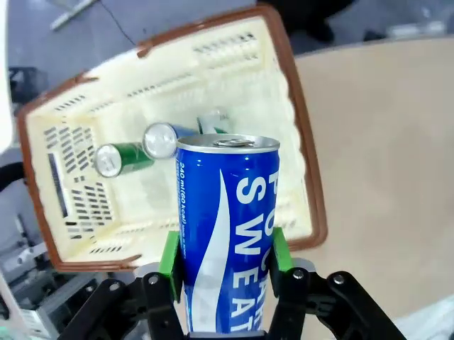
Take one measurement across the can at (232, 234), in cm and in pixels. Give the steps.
Actual span: about 4.5 cm
Edges: (179, 234), (272, 234)
Apparent span = 272 - 179 = 93 px
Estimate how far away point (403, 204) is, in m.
0.414
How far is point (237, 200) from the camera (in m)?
0.107
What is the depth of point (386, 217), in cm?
42.3
